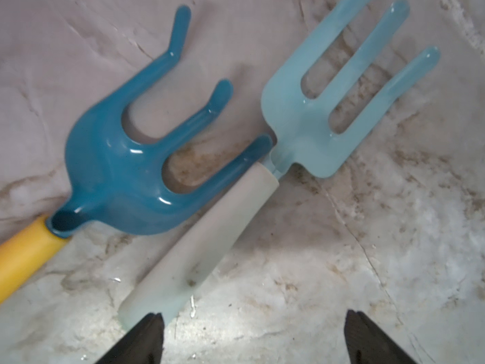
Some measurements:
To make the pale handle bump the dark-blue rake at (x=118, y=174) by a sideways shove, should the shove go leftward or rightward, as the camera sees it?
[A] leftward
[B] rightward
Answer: [A]
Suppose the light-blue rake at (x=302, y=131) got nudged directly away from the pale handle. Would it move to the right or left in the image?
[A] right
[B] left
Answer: [A]
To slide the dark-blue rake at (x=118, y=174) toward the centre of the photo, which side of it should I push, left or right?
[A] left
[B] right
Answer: [A]
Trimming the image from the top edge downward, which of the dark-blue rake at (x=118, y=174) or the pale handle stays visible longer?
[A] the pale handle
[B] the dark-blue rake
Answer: [A]
